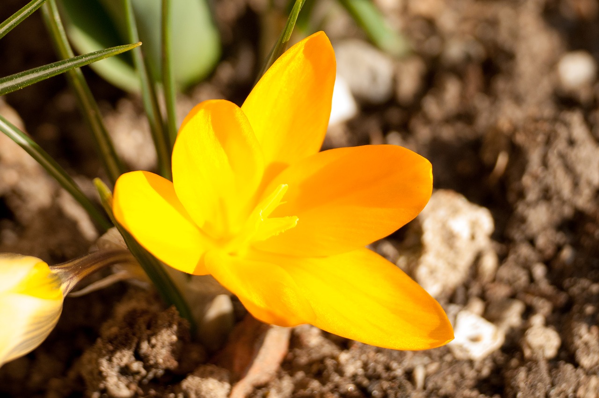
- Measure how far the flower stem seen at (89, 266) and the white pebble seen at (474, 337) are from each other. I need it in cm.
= 6.9
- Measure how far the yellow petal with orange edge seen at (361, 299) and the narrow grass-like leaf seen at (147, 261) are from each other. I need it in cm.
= 3.2
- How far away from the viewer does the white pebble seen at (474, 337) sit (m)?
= 0.137
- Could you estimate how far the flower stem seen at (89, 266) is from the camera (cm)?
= 10.9
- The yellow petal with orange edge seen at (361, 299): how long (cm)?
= 3.1
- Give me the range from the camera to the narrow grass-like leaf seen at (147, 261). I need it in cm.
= 11.2
